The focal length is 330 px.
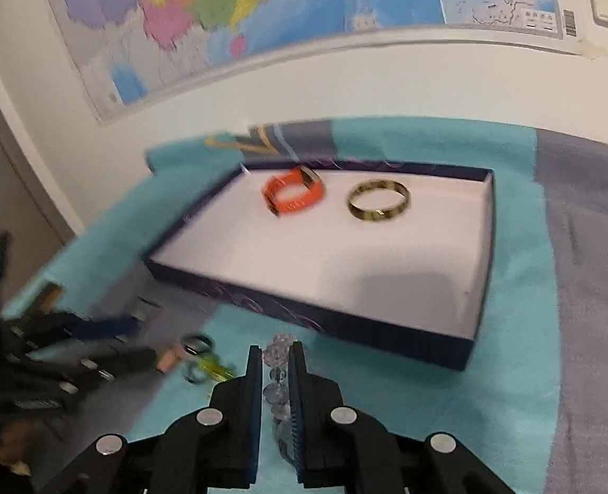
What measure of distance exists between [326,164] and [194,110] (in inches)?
12.43

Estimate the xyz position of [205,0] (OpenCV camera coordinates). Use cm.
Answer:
(-13.0, -36.4, 35.4)

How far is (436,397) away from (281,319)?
120mm

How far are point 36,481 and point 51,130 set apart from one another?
3.761ft

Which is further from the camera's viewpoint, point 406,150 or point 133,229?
point 133,229

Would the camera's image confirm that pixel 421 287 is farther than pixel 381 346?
Yes

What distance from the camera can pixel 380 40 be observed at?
1.027ft

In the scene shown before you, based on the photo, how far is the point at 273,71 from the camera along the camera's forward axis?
1.325 ft

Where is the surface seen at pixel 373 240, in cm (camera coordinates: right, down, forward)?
(5.9, -0.6, 26.9)

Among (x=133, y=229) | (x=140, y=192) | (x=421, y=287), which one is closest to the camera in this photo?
(x=421, y=287)

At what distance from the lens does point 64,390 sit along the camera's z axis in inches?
5.20

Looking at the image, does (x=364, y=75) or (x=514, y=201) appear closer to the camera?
(x=514, y=201)

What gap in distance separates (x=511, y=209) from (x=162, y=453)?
12.07 inches

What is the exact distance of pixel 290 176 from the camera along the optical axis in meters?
0.368

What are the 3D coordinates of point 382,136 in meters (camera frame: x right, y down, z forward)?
(0.098, -0.137, 0.375)

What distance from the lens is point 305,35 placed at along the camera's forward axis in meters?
0.346

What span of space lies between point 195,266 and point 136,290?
0.074 meters

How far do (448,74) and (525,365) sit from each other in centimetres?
30.4

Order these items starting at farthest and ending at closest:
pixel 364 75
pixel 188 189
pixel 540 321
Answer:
pixel 188 189, pixel 364 75, pixel 540 321

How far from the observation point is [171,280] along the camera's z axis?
0.935ft

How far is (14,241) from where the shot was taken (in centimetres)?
98.6

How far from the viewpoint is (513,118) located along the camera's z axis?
11.41 inches

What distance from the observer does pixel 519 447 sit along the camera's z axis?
0.116 metres
